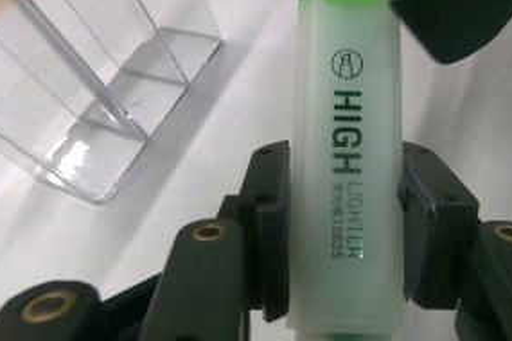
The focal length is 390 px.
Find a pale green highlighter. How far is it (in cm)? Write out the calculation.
Pixel: (345, 313)
Edges: (293, 180), (397, 180)
Size in the image = 397 − 293 = 104 px
Physical size ≈ 2.5 cm
Depth = focal length × physical size / size in the image = 390 × 2.5 / 104 = 9.4 cm
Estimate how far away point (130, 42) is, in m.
0.23
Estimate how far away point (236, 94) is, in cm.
21.7
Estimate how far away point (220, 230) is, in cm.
7.4
